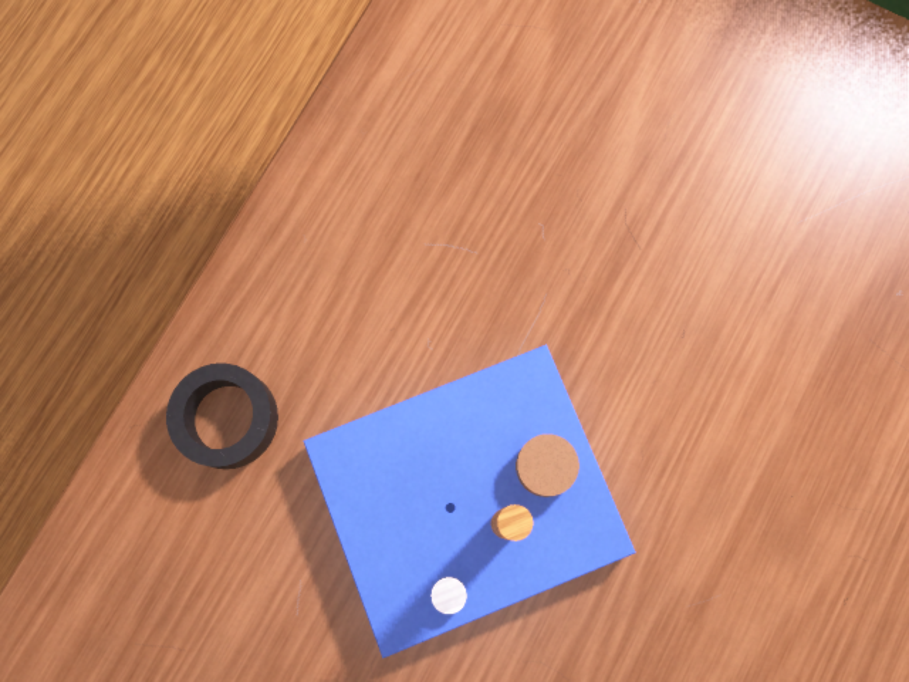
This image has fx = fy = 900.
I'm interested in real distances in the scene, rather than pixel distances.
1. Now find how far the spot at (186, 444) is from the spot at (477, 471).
0.134 meters
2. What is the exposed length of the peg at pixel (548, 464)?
0.013 meters
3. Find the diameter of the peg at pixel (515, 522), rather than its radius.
0.013 meters
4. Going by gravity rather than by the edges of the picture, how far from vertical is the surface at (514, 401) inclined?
90°
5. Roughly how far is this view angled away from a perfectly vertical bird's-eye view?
12°
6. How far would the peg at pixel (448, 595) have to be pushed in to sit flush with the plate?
0.008 meters
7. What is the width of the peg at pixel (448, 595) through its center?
0.015 meters
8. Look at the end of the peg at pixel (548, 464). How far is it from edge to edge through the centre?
0.027 meters
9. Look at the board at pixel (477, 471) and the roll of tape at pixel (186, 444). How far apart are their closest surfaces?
0.017 meters
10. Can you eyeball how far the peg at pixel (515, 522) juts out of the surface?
0.068 meters
